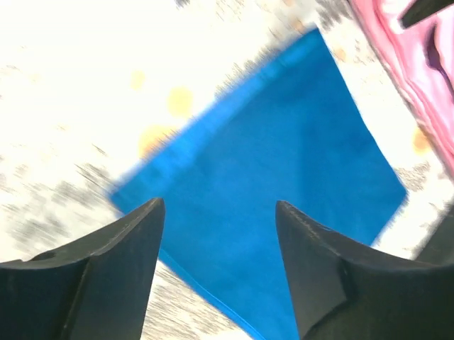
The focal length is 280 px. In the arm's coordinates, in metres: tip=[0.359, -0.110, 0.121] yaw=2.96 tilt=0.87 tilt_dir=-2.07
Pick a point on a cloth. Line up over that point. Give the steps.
Cloth: at (287, 137)
Spot straight below the gripper: (180, 185)
Error right in the image ~ 0.107 m
Error up in the image ~ 0.044 m
Image right, in the arm's axes = (cos(yaw), sin(yaw)) = (cos(2.96), sin(2.96)) = (-0.984, 0.181)
Image up, in the arm's axes = (-sin(yaw), cos(yaw)) = (-0.181, -0.984)
Move = error right * image right + error up * image up = 0.107 * (-0.984, 0.181) + 0.044 * (-0.181, -0.984) = (-0.113, -0.024) m
Target = tip + move = (0.359, -0.110) + (-0.113, -0.024) = (0.246, -0.134) m
Distance to move = sqrt((-0.113)**2 + (-0.024)**2) = 0.116 m
Lined up before the move (within 0.02 m)? 0.116 >= 0.02, so no
